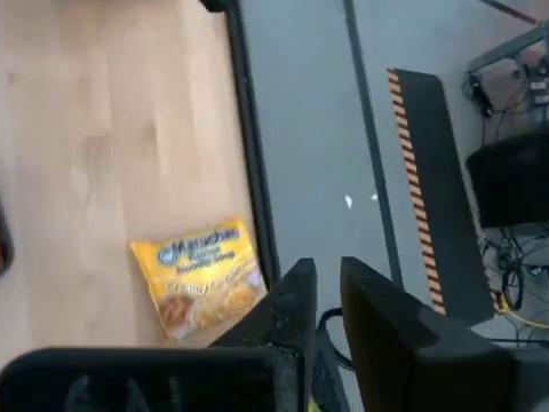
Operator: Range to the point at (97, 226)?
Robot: It's roughly 39.9 cm from the lens.
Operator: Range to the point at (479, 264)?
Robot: It's roughly 210.8 cm from the lens.
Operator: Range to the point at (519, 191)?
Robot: It's roughly 199.0 cm from the lens.
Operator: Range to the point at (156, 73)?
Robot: It's roughly 45.9 cm from the lens.
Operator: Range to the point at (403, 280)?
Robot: It's roughly 178.2 cm from the lens.
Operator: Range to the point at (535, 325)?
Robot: It's roughly 225.5 cm from the lens.
